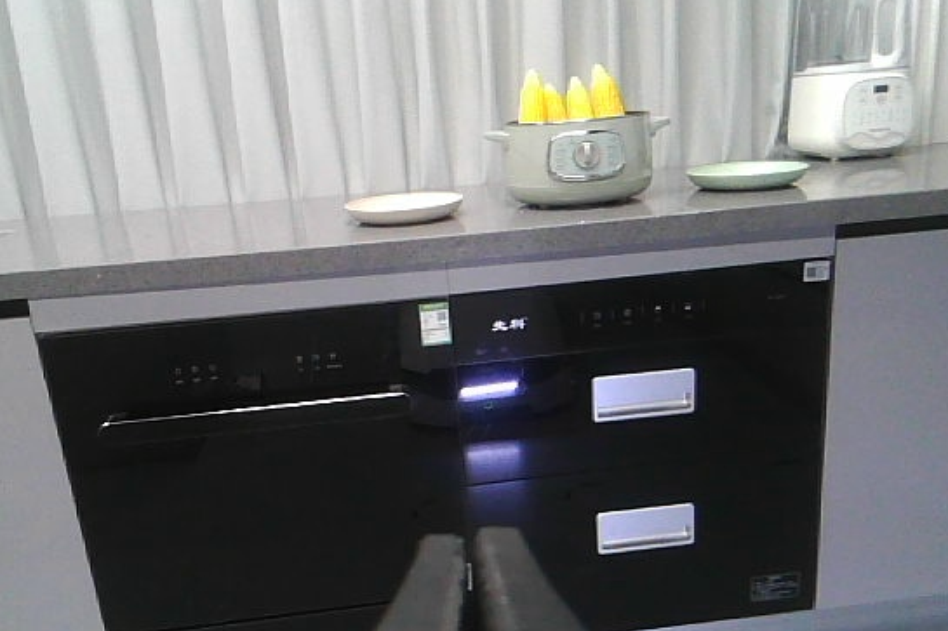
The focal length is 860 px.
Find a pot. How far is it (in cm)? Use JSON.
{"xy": [597, 159], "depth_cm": 138.1}
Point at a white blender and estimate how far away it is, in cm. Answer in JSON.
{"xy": [853, 101], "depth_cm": 165.0}
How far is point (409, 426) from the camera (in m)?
1.285
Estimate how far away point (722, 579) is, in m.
1.449
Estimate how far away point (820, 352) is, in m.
1.327
